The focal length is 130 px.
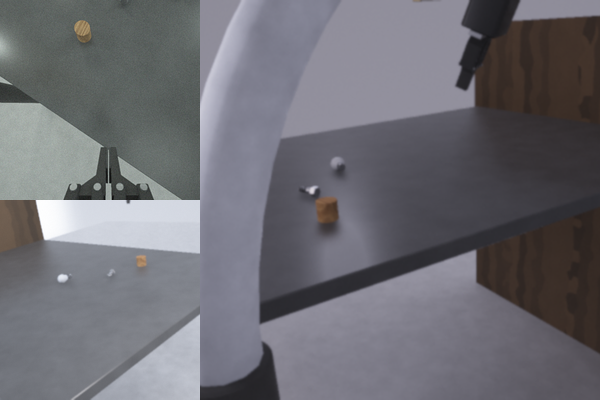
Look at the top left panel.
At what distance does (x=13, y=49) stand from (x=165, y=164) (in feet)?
1.619

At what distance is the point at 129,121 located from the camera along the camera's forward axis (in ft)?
1.099

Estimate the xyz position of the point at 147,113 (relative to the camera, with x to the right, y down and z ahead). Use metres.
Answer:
(0.125, 0.035, 0.334)

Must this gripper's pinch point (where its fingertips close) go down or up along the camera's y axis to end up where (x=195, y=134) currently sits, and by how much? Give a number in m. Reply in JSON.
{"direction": "down", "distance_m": 0.040}

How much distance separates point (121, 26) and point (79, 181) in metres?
1.176

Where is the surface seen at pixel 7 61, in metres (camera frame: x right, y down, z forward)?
(-0.234, -0.097, 0.347)

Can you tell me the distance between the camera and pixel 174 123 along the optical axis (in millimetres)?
332

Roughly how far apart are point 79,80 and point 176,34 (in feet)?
0.951

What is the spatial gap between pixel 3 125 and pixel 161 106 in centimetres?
125.9

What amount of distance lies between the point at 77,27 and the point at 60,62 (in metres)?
0.095

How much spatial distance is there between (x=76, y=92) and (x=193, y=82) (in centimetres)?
31.1

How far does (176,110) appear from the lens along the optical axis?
0.333m

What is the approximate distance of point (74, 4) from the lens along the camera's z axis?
348 mm

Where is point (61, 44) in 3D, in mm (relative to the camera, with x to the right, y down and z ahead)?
(-98, -144, 345)

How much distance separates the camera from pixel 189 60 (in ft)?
1.102

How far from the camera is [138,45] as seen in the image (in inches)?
13.41

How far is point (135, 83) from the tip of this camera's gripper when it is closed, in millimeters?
250

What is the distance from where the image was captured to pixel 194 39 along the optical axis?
337 mm

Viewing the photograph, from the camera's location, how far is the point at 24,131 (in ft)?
3.675

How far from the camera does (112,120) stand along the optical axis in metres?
0.336
